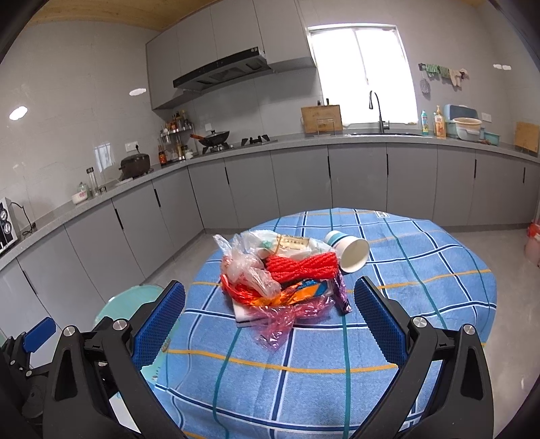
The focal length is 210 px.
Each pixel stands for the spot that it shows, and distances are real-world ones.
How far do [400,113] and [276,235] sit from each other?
2022 millimetres

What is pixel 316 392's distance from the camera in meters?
0.170

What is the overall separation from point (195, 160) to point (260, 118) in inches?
31.09

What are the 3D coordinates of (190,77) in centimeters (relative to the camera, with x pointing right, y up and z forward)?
(-69.6, 130.0, 146.1)

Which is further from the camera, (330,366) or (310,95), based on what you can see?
(310,95)

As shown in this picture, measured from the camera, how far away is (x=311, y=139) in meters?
1.362

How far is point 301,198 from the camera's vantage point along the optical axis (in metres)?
1.590

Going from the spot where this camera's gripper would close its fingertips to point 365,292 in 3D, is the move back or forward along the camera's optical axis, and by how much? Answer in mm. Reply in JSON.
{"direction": "back", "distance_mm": 34}

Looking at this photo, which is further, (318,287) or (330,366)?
(318,287)

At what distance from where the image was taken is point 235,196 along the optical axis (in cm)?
177.4

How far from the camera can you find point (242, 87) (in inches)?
72.49

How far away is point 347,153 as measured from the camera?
4.355 feet

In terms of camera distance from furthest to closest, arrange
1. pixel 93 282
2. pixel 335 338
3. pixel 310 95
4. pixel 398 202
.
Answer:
pixel 310 95 → pixel 398 202 → pixel 93 282 → pixel 335 338

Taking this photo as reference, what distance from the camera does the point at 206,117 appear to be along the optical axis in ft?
6.871

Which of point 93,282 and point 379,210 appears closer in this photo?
point 93,282

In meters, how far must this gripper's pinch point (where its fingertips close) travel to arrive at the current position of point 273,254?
0.200

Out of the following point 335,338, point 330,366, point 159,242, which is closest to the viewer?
point 330,366

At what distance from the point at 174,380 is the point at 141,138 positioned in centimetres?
227.4

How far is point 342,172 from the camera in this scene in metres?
1.397

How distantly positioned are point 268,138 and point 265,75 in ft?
2.358

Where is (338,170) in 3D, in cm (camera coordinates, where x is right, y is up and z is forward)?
(50.6, 36.8, 140.1)

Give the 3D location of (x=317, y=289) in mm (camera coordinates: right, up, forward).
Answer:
(69, -94, 275)

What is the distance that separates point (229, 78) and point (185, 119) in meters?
0.707

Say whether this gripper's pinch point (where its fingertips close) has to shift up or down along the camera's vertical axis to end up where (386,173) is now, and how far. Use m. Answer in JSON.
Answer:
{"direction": "up", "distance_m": 0.379}

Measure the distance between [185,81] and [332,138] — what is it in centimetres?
140.8

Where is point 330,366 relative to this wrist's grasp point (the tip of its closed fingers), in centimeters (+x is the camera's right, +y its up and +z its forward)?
(7.5, -14.0, 7.2)

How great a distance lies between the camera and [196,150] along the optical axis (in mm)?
2306
